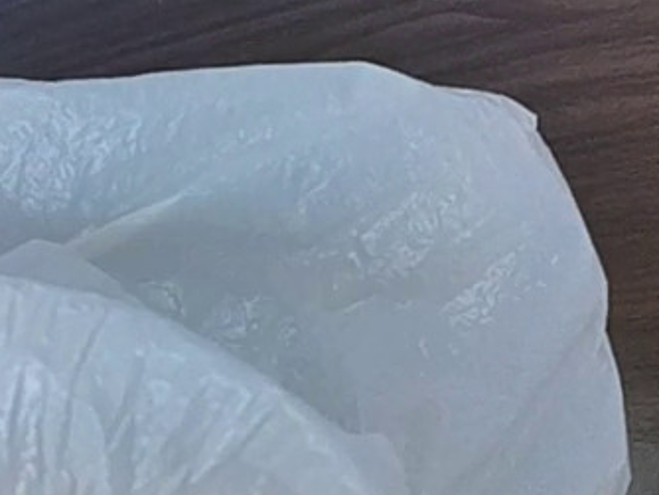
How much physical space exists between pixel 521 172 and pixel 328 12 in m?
0.17

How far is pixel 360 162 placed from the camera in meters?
0.18

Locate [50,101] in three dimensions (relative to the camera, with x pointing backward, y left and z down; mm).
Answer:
(-167, 75, -40)

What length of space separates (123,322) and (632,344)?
0.495 feet

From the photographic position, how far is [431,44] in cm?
27.1

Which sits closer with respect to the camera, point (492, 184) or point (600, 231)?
point (492, 184)

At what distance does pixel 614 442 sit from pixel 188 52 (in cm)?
26.3

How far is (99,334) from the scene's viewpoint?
10.0 centimetres

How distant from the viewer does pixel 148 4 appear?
0.36 meters

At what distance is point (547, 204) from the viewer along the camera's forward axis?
0.17 meters

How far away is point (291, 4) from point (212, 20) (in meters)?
0.04

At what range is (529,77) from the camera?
0.25 m

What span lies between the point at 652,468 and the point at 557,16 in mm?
183

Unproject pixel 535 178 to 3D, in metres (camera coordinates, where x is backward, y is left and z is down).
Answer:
(-0.171, -0.054, -0.018)

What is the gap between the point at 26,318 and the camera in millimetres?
100

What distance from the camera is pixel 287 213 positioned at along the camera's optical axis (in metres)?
0.17

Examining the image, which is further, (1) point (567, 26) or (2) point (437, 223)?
(1) point (567, 26)

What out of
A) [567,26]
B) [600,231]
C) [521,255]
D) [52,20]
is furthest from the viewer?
[52,20]

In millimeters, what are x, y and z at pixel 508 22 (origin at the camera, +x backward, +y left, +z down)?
(-265, -76, -95)

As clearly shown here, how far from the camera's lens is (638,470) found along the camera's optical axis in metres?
0.17

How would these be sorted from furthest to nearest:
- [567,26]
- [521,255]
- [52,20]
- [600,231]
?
[52,20] → [567,26] → [600,231] → [521,255]

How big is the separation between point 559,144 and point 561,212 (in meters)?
0.07
